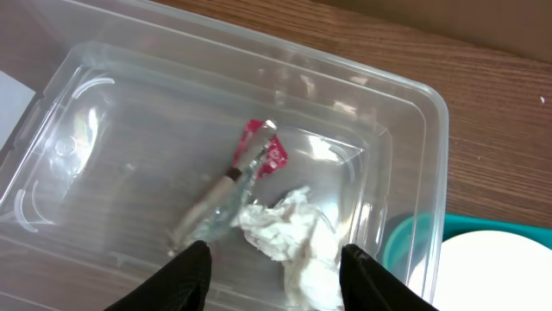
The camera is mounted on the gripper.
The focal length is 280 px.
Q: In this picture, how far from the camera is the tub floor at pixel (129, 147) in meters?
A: 0.257
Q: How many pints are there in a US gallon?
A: There are 8 pints in a US gallon.
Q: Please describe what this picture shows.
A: A clear plastic tub on a brown wood-grain surface holds a crumpled white piece and some other small items, with two dark gripper fingers at the bottom edge and something white and teal at the lower right.
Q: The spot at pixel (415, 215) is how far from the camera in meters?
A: 0.165
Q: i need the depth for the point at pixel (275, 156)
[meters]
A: 0.239
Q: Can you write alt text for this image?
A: Gripper fingers reaching over a clear plastic tub with a few small items inside.
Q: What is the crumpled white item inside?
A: The clear plastic tub.
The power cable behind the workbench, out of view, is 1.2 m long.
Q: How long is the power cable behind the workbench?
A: 1.2 m.
